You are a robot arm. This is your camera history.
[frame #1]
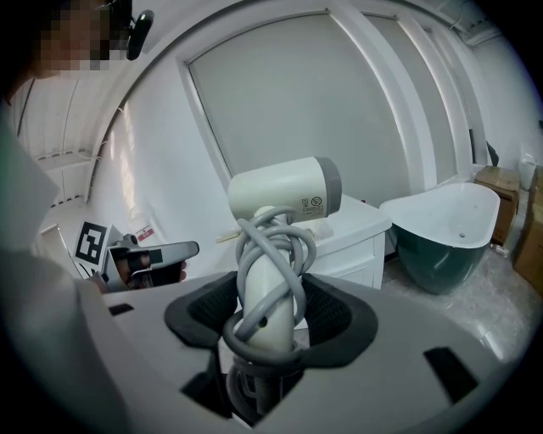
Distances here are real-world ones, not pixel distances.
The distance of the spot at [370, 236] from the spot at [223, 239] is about 91.9 centimetres.
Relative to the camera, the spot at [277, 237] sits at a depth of 10.4 centimetres.
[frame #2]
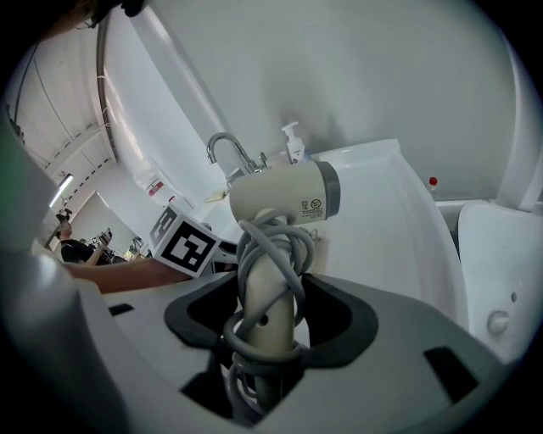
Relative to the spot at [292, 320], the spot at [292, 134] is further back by 28.1 centimetres.
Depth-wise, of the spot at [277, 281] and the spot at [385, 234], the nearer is the spot at [277, 281].
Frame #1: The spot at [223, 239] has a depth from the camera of 94.9 centimetres.
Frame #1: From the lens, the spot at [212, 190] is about 95.4 centimetres away.
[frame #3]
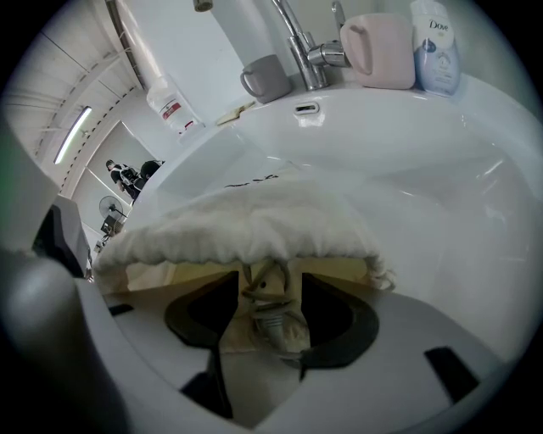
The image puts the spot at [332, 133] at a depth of 18.2 centimetres.
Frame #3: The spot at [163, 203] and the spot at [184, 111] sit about 120.8 centimetres from each other.
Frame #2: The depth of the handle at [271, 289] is 7.2 centimetres.
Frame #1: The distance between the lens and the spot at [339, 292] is 6.5 centimetres.
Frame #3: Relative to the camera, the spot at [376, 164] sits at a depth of 15.3 centimetres.
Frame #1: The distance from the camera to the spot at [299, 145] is 90.7 centimetres.
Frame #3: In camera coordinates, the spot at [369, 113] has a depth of 11.9 centimetres.
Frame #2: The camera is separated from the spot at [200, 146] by 61.4 centimetres.
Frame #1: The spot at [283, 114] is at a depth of 84.6 centimetres.
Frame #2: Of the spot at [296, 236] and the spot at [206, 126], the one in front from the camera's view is the spot at [296, 236].
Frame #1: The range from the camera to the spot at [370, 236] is 41.3 centimetres.
